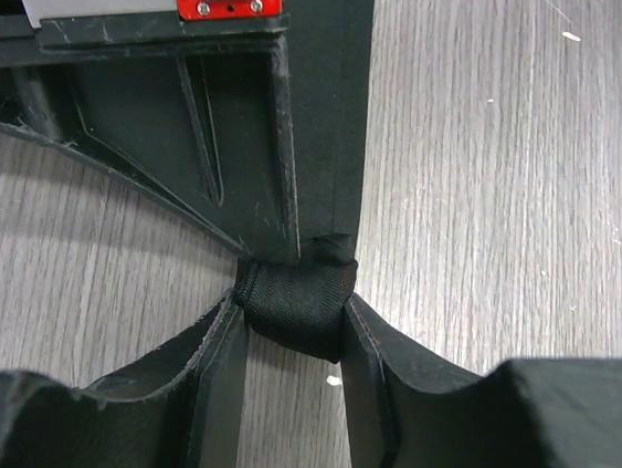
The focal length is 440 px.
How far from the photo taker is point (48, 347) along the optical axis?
0.145 metres

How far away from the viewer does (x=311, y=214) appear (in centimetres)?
14.2

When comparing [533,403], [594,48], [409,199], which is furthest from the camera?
[594,48]

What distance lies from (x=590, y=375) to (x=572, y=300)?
0.167 meters

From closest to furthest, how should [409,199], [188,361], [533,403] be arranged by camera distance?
[533,403], [188,361], [409,199]

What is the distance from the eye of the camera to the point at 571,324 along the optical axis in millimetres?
176

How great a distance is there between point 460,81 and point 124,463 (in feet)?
0.615

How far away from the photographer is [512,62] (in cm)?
19.4

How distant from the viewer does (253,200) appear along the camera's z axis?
0.432 feet

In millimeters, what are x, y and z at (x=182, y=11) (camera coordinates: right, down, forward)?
(-25, -43, 83)

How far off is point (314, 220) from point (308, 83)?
0.158 feet

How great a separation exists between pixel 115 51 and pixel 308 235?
0.073m

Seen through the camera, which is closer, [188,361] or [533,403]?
[533,403]

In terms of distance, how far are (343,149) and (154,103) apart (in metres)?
0.068

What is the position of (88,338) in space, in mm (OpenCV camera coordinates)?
(-77, 36, 147)

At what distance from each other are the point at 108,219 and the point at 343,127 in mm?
91

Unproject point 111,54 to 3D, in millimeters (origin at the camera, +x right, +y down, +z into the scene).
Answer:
(-42, -38, 91)

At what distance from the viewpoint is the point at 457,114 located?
0.608 ft

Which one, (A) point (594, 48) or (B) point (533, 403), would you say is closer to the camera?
(B) point (533, 403)

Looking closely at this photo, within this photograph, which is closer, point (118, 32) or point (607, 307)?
point (118, 32)

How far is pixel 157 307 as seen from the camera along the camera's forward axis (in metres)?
0.153

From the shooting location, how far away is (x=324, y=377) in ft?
0.514

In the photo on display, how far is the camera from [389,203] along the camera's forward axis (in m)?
0.173
